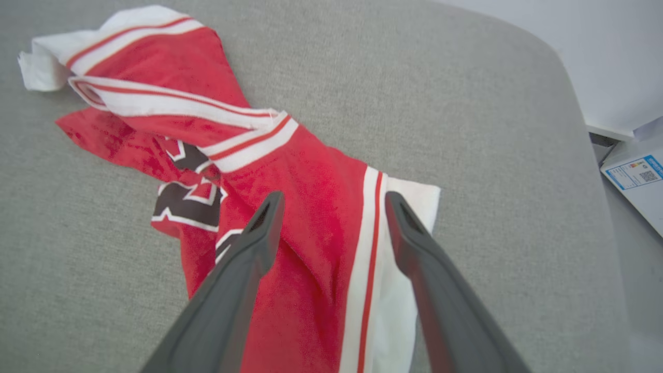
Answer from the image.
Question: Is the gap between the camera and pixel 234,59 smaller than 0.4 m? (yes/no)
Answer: yes

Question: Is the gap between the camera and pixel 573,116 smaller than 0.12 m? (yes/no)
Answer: no

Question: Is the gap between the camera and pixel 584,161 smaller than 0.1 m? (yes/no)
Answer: no

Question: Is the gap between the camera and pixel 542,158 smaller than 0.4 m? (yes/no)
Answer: yes

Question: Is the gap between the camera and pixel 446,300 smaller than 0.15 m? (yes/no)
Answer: yes

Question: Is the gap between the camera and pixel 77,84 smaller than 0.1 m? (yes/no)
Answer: no

